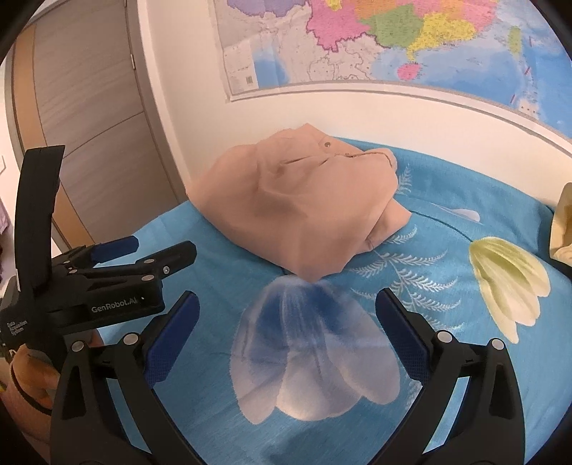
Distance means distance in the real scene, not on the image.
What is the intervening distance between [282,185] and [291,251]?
2.87 inches

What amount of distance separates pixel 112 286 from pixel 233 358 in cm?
9.7

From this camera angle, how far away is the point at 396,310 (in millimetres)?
87

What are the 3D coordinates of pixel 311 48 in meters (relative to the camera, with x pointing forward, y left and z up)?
(0.289, -0.045, 0.333)

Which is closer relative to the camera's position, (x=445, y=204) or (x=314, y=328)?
(x=314, y=328)

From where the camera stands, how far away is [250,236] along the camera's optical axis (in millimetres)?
203

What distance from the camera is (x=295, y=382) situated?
119mm

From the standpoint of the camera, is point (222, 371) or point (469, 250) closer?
point (222, 371)

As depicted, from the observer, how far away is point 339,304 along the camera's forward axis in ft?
0.55

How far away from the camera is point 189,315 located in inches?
3.51

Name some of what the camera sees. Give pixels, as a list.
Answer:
- folded pink garment [304,207]

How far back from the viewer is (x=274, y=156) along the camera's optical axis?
0.26 m

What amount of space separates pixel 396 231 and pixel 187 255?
0.663 ft

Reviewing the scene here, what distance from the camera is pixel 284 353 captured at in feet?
0.45

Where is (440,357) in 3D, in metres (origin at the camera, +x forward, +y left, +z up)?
(0.054, -0.054, -0.044)

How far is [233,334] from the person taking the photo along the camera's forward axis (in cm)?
14.9

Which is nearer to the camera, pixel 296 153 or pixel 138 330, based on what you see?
pixel 138 330

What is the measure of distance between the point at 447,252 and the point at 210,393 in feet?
0.80
